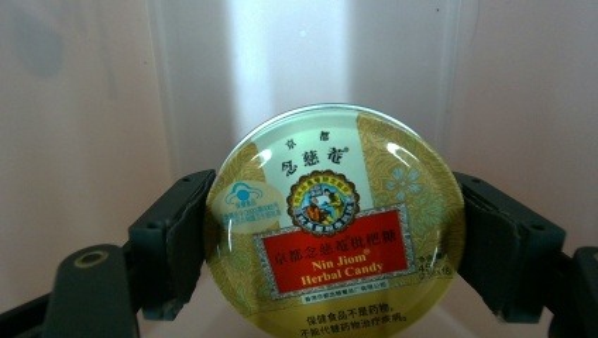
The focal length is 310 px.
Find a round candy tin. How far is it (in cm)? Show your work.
Location: (334, 223)
Endpoints: (206, 222), (463, 218)
Size in pixels = √((463 - 206)² + (222 - 218)²) = 257 px
True size ≈ 6.0 cm
Distance = focal length · true size / size in pixels = 310 · 6.0 / 257 = 7.2 cm
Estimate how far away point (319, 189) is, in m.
0.067
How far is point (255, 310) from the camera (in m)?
0.076
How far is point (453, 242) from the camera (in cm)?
7.2
